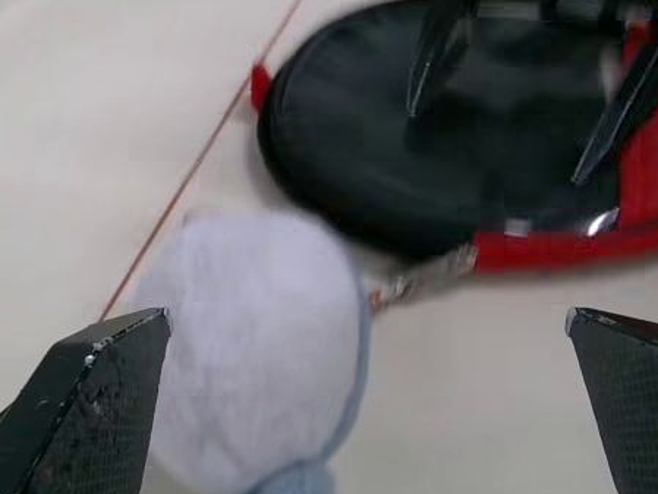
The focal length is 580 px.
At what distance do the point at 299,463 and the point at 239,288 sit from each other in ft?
0.144

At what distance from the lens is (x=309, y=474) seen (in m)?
0.128

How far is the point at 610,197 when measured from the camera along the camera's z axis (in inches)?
8.91

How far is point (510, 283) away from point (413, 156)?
0.068 meters

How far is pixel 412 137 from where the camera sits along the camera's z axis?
257mm

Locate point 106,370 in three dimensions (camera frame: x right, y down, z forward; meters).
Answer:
(-0.029, 0.016, 0.074)

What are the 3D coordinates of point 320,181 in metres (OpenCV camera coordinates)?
(-0.004, -0.028, 0.246)

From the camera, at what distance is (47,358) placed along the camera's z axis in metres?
0.073

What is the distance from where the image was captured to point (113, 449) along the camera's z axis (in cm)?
7.4

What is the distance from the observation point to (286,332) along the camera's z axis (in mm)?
136

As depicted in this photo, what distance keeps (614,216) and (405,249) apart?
80 mm

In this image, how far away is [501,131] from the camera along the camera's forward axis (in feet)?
0.833

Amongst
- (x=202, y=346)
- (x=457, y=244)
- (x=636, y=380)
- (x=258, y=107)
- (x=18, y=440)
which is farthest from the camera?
(x=258, y=107)

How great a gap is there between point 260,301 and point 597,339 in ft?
0.247

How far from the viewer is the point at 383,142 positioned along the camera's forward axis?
25.7 centimetres

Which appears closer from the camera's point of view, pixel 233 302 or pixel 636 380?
pixel 636 380

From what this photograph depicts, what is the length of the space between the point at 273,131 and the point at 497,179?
0.103 meters

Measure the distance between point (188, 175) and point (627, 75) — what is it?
19.0 centimetres

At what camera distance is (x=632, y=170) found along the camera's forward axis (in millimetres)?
232

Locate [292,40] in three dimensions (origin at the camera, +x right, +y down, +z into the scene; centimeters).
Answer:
(-2.1, -11.9, 33.8)

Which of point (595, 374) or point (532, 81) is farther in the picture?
point (532, 81)

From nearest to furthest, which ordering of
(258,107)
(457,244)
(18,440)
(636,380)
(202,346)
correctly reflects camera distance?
1. (18,440)
2. (636,380)
3. (202,346)
4. (457,244)
5. (258,107)

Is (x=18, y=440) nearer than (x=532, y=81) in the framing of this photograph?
Yes
